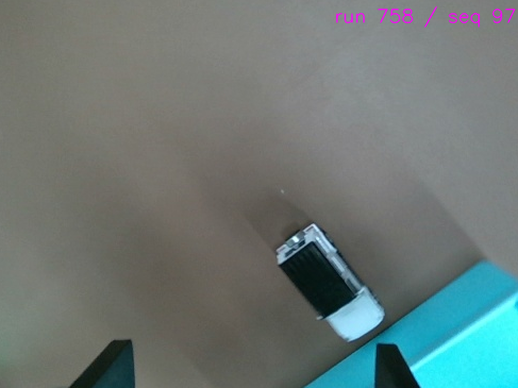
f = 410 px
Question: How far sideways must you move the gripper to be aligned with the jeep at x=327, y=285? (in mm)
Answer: 53mm to the right

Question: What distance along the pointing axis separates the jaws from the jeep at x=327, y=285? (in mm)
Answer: approximately 220mm

